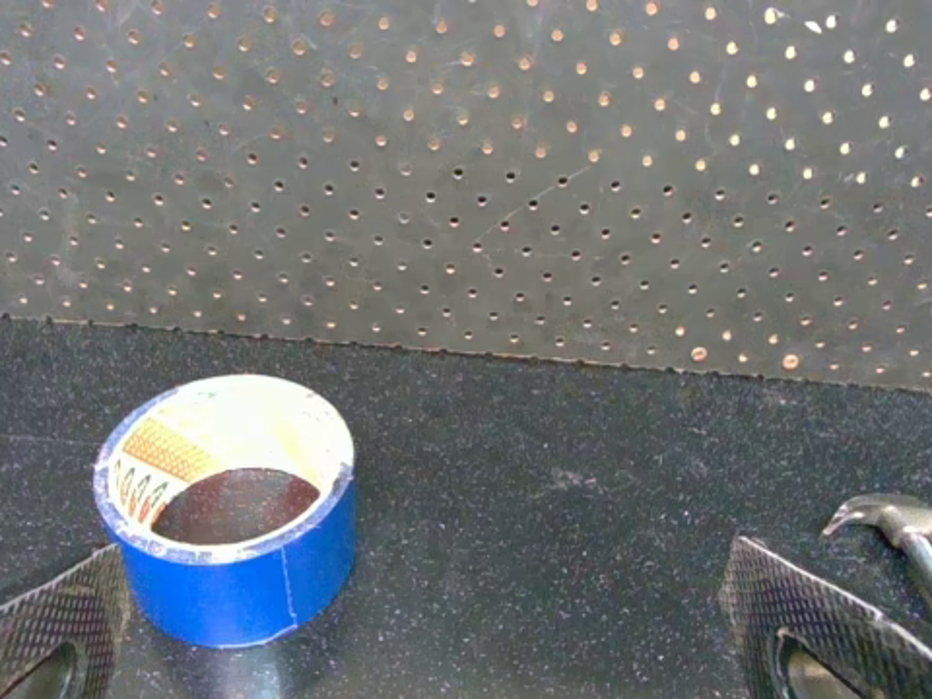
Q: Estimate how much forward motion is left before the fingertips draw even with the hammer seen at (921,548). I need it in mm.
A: 111
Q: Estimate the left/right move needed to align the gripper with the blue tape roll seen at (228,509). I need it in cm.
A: left by 9.4
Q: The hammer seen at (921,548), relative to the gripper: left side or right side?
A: right
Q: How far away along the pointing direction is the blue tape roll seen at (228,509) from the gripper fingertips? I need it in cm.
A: 11.5
